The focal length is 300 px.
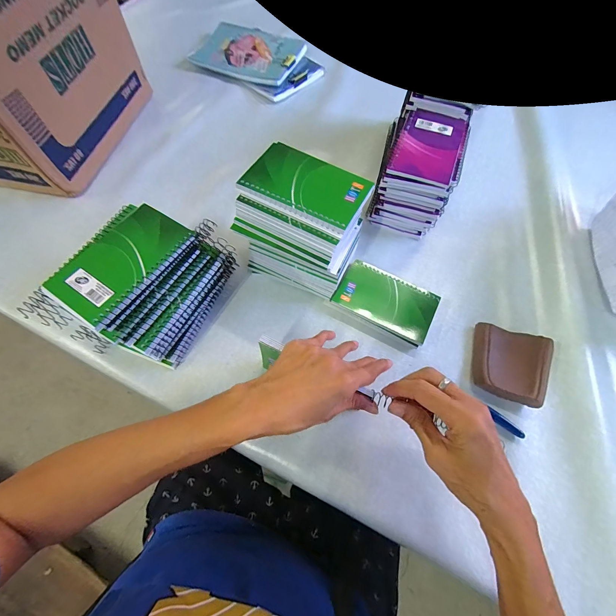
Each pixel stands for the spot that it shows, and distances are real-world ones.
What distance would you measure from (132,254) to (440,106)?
1.530 ft

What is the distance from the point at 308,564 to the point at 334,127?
2.398 ft

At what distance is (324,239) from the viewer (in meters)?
0.329

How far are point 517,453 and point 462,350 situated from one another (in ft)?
0.422

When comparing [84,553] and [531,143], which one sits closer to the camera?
[531,143]

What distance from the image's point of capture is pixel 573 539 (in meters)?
0.312

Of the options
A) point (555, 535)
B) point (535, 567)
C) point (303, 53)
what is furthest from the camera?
point (303, 53)

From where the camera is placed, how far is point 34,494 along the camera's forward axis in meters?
0.228

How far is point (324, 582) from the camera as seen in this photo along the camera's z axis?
369 mm

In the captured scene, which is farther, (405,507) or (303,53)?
(303,53)

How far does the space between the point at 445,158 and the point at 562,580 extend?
18.98 inches

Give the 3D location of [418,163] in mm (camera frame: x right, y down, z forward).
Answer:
(142, -185, 387)

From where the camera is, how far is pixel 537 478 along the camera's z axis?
33.9 centimetres

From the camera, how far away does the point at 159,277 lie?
31.1 cm

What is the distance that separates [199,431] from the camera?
0.244 metres

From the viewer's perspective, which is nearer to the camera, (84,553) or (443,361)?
(443,361)

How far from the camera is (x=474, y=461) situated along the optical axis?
0.743ft

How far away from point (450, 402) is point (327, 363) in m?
0.105

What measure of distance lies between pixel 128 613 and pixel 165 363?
8.63 inches

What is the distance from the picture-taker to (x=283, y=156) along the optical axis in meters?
0.350

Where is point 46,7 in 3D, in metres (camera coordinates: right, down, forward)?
(-0.338, -0.388, 0.389)

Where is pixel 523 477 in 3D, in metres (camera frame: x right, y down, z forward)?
(0.244, 0.192, 0.341)

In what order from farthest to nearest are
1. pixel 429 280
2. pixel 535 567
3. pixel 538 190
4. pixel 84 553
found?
pixel 84 553
pixel 538 190
pixel 429 280
pixel 535 567
